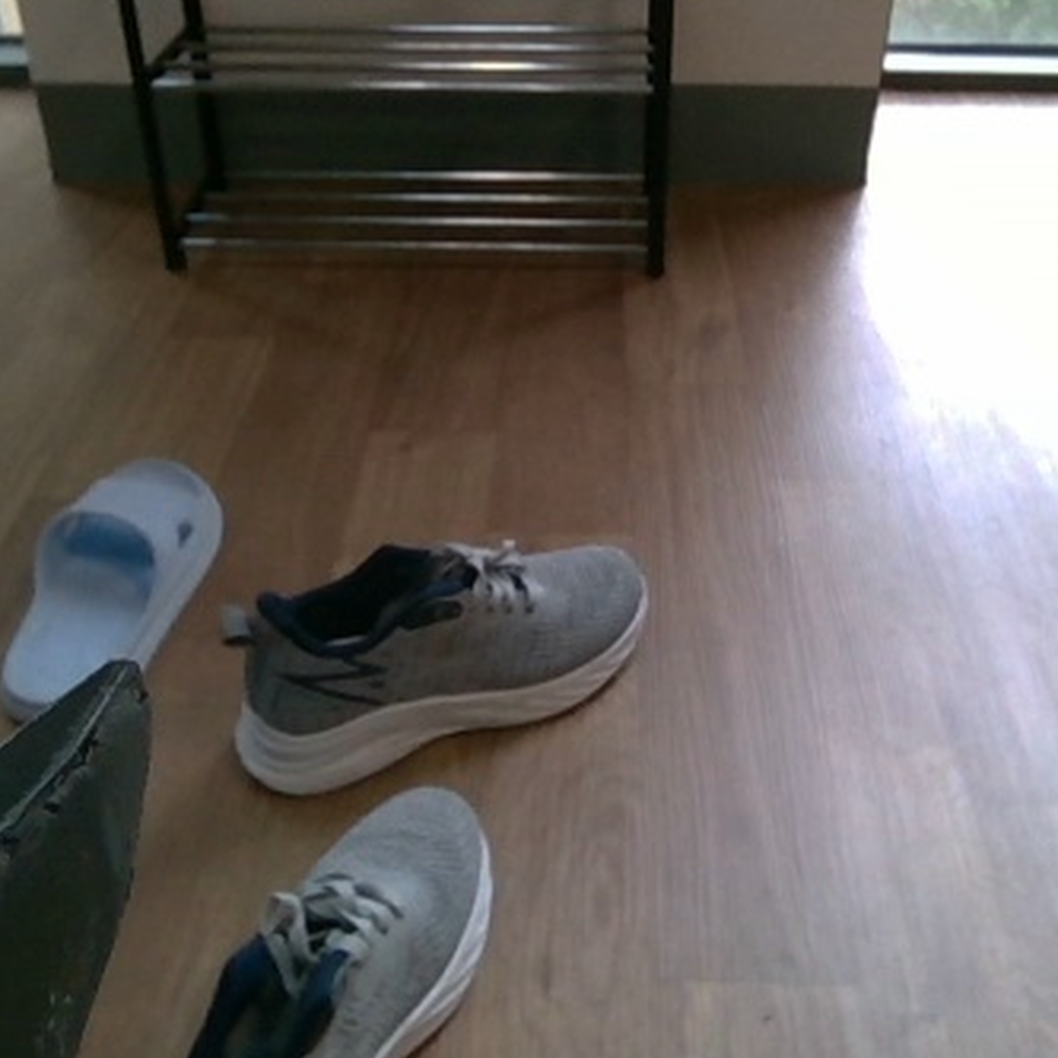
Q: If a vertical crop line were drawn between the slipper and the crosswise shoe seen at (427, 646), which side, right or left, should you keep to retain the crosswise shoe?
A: right
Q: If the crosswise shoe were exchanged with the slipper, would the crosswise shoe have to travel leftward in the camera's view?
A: yes
